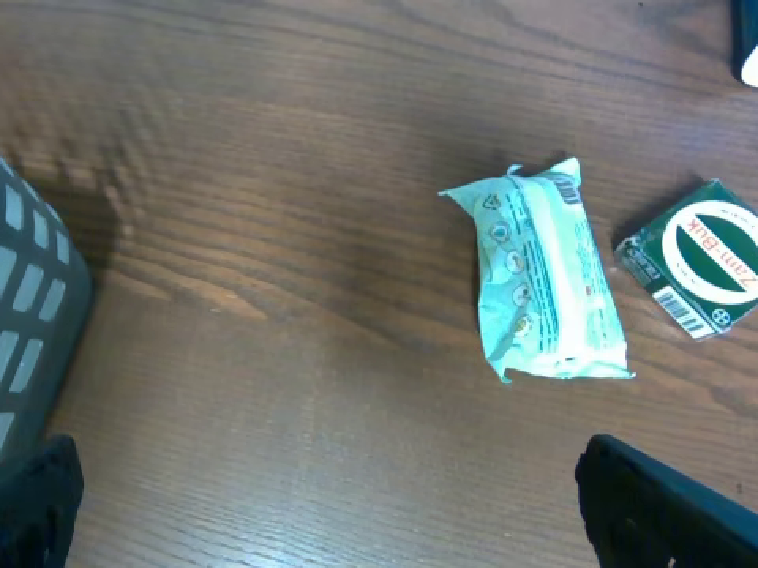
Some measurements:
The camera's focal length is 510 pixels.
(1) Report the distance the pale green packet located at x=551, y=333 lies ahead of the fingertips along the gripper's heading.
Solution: That'd be 0.141 metres.
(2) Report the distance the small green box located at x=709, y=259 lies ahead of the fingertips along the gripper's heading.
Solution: That'd be 0.169 metres.
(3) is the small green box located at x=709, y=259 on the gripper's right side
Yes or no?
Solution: yes
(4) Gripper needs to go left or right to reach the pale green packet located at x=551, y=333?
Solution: right
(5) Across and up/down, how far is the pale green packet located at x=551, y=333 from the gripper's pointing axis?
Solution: Shift 0.109 metres right and 0.058 metres down.
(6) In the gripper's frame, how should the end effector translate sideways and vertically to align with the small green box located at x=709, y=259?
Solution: It's 0.196 metres right and 0.030 metres down.
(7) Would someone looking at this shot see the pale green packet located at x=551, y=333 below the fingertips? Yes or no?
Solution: No.
